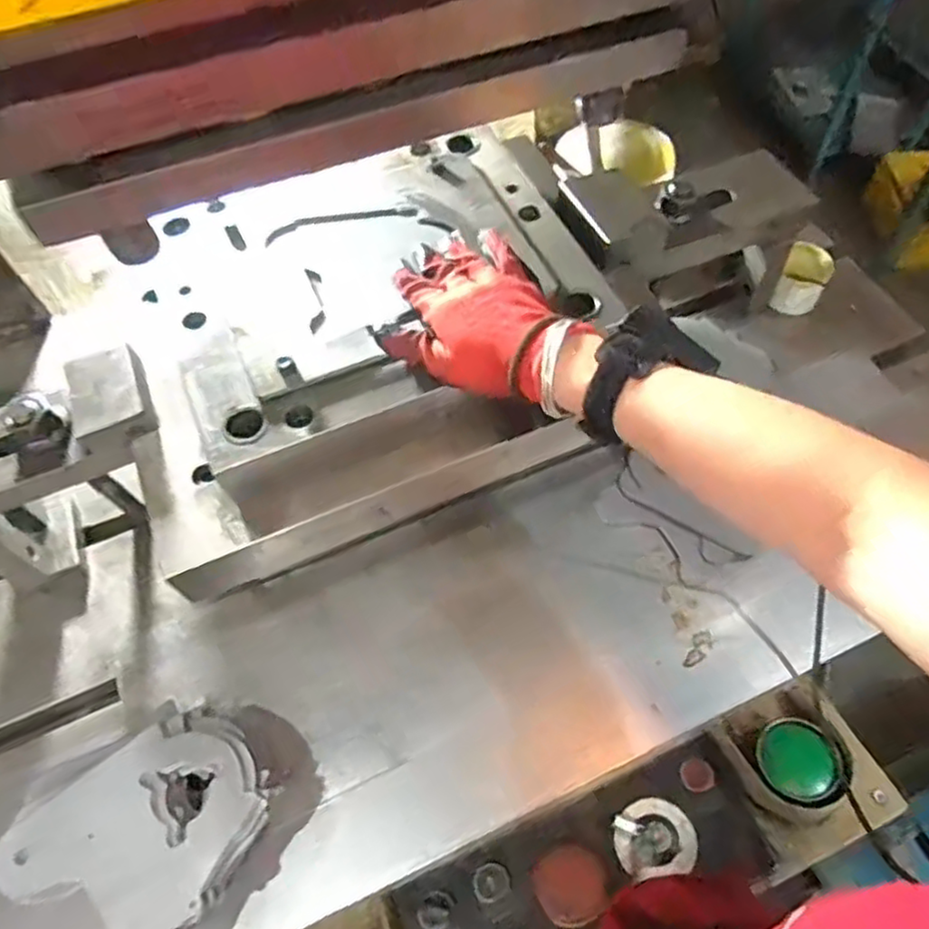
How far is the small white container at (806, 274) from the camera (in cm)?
78.1
